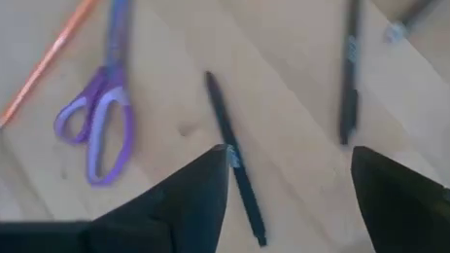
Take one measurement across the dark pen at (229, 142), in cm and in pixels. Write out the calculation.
True size: about 14.8 cm
Endpoints: (207, 71), (263, 245)
Size in pixels = sqrt((263 - 207)^2 + (245 - 71)^2) = 183 px
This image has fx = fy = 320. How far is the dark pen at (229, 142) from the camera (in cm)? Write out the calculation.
Distance = focal length * true size / size in pixels = 320 * 14.8 / 183 = 25.9 cm
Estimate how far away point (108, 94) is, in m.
0.27
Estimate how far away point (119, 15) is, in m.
0.28
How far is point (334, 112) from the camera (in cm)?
24.8
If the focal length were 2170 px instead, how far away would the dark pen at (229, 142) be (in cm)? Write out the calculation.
Distance = focal length * true size / size in pixels = 2170 * 14.8 / 183 = 175.5 cm
